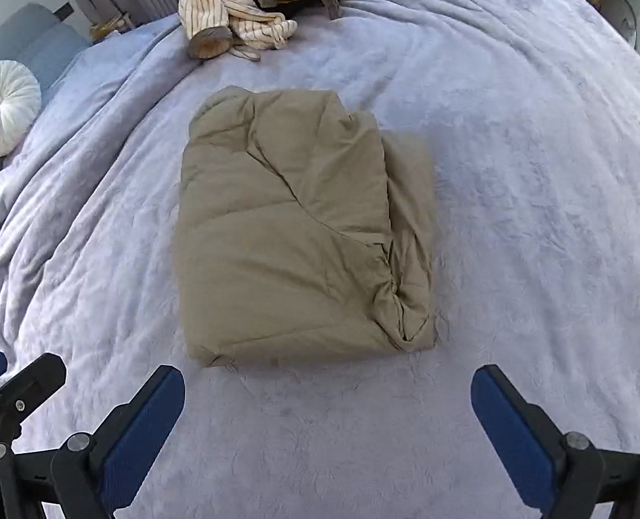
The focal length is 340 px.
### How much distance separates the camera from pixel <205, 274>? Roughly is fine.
~12 inches

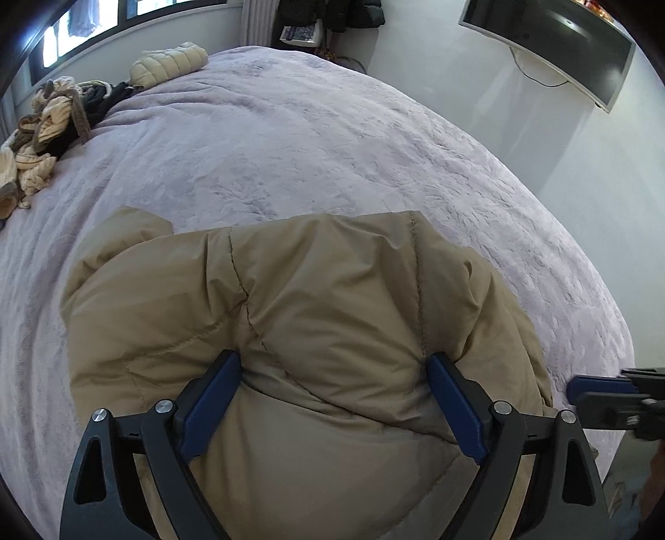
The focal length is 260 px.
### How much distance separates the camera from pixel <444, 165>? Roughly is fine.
~13 inches

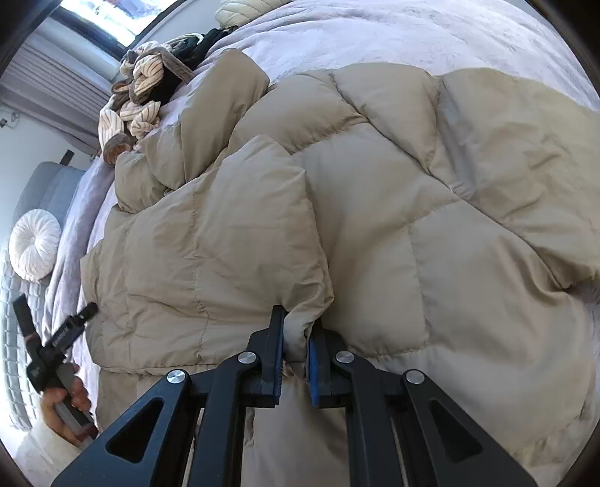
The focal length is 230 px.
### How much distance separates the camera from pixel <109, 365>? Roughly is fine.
~7 inches

